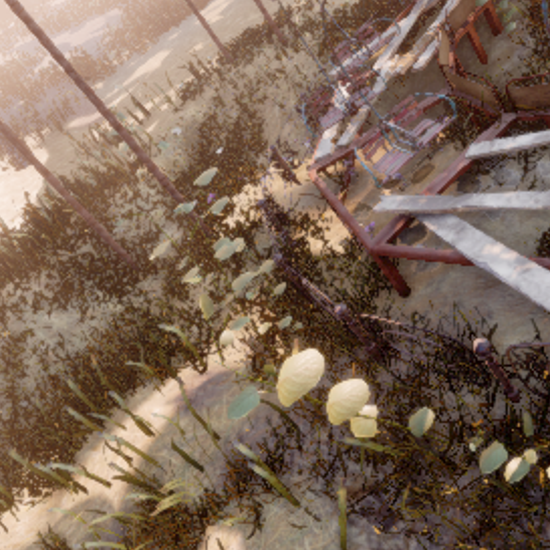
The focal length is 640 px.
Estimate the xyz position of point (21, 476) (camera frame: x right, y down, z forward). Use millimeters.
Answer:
(-4434, 3470, 11464)

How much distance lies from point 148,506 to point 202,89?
13.2 metres

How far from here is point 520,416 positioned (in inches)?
231

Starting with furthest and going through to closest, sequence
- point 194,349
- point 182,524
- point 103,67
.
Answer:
point 103,67 → point 194,349 → point 182,524

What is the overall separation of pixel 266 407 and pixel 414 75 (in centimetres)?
823

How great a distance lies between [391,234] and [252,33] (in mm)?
14329

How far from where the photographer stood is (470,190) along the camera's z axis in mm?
9281

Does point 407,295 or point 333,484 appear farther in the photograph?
point 407,295

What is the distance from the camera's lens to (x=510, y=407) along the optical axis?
5.91 metres

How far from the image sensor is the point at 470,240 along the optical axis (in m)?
7.12

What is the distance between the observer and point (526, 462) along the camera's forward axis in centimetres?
512

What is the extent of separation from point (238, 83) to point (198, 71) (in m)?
3.17

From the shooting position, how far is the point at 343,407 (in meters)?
5.47

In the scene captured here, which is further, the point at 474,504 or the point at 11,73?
the point at 11,73

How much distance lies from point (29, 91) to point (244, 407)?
1350 inches

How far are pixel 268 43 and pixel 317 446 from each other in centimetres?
1378

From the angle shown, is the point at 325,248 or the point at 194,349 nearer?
the point at 194,349

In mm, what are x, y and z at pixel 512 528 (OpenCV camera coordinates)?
(2026, 2144, 5678)

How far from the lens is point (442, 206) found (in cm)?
760

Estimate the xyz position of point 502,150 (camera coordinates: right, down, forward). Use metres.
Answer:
(2.84, -1.58, 7.99)

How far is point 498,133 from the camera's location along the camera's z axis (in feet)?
27.5

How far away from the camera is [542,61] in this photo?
35.3ft

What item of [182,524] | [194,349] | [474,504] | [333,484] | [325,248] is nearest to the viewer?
[474,504]
